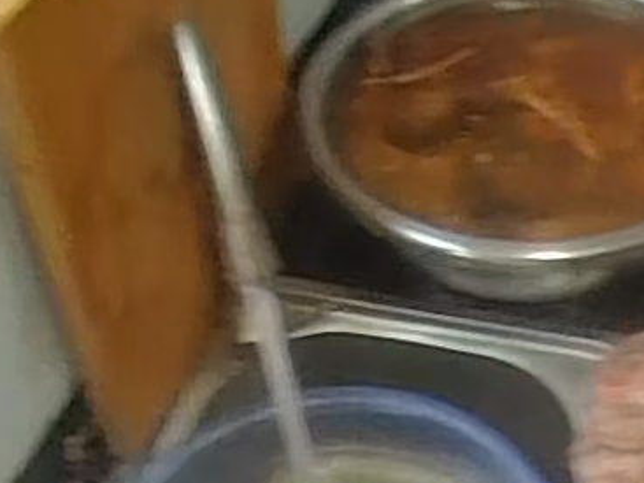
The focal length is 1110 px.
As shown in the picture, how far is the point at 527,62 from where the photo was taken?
92.2cm

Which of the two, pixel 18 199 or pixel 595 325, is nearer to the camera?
pixel 18 199

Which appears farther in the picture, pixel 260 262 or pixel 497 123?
pixel 497 123

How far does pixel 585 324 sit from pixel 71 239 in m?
0.384

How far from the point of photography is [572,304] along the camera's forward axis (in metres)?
0.841

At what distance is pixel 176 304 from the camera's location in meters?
0.801

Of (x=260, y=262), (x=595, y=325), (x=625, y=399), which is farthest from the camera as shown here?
(x=595, y=325)

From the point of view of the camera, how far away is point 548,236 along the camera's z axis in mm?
779

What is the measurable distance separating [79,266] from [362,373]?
257mm

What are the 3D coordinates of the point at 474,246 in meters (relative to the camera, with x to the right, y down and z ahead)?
(0.104, 0.004, 0.752)

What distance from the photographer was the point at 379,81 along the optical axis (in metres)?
0.918

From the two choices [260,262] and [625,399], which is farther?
[625,399]

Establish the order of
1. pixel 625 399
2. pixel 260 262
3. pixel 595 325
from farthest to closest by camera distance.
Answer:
pixel 595 325
pixel 625 399
pixel 260 262

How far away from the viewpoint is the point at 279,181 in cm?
97.1

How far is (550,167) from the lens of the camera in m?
0.831

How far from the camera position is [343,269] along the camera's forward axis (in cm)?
102.6

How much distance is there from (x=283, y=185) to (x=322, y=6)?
34.3cm

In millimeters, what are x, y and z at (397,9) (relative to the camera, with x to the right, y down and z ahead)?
(66, -204, 967)

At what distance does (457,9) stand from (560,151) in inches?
7.99

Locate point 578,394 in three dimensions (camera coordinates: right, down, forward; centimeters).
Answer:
(19.1, 11.4, 82.1)

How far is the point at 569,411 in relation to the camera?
0.821 meters

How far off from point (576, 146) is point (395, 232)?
171 millimetres

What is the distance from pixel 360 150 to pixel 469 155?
84 millimetres
